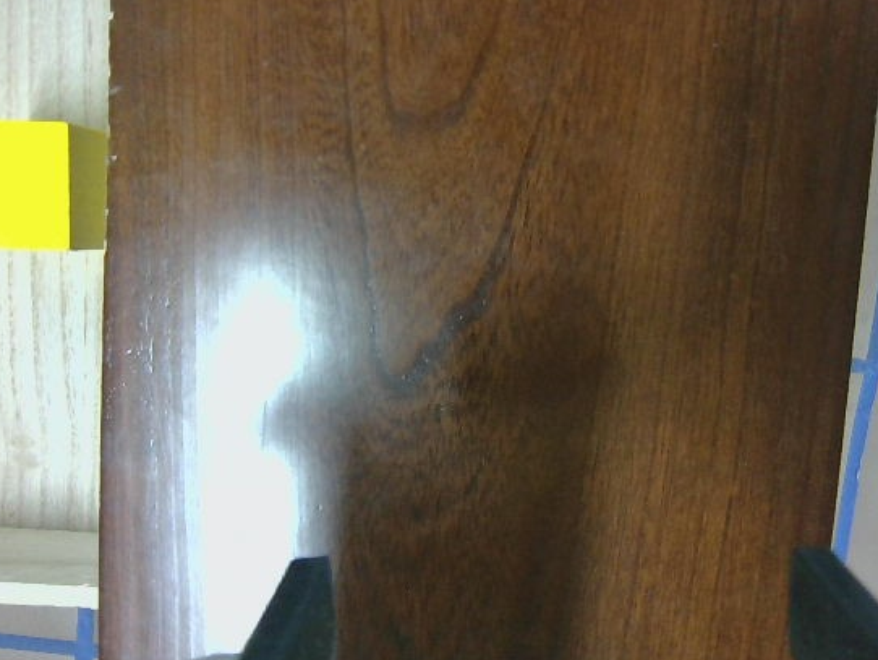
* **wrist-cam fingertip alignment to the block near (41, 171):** 18.6 cm to the left, then 9.2 cm up.
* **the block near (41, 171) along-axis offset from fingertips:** 13.4 cm.
